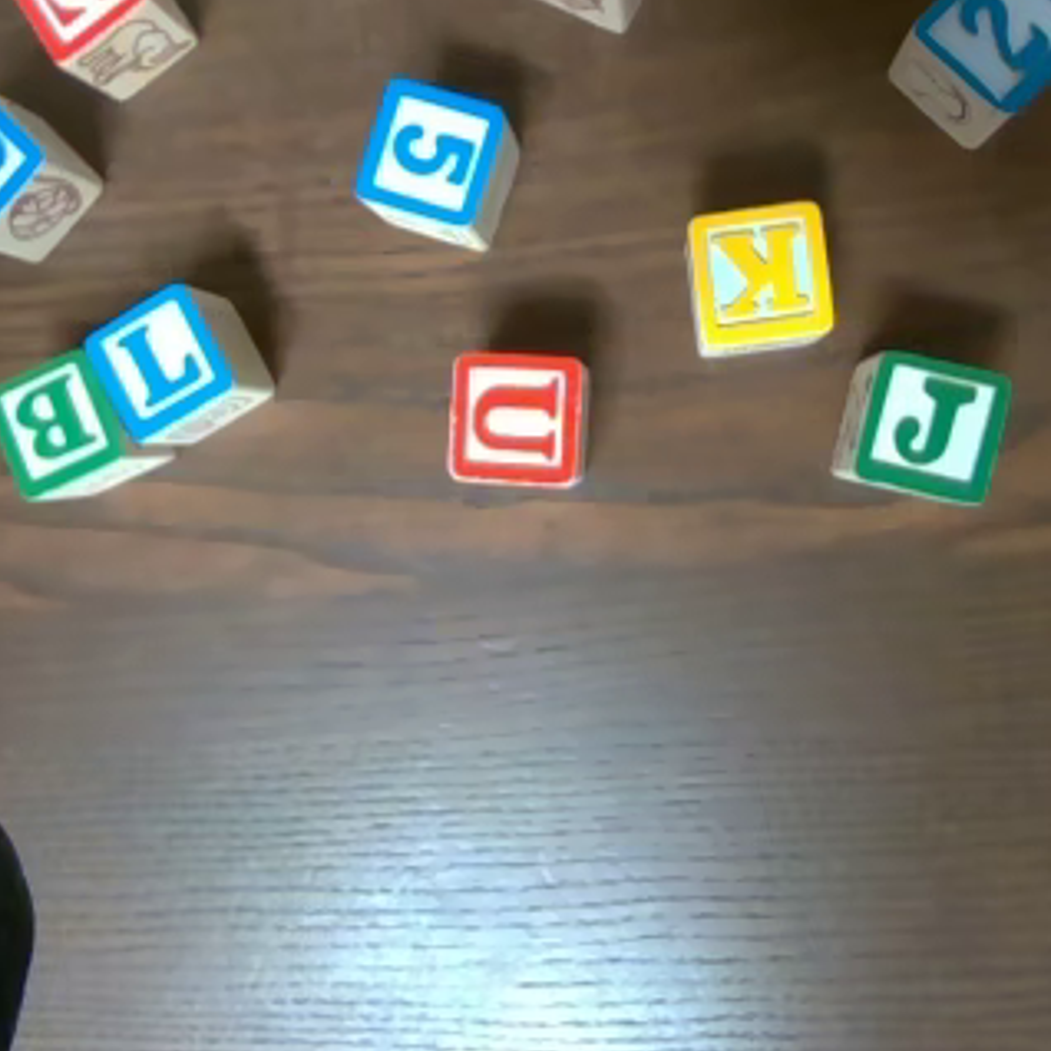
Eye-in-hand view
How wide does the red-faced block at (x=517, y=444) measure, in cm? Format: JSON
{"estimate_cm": 3.2}

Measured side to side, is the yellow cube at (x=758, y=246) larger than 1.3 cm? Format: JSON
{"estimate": true}

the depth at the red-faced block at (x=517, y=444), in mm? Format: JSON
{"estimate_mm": 252}

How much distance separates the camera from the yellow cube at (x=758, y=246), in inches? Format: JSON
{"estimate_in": 9.6}

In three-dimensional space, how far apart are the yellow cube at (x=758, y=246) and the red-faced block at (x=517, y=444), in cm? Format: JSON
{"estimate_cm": 7.1}

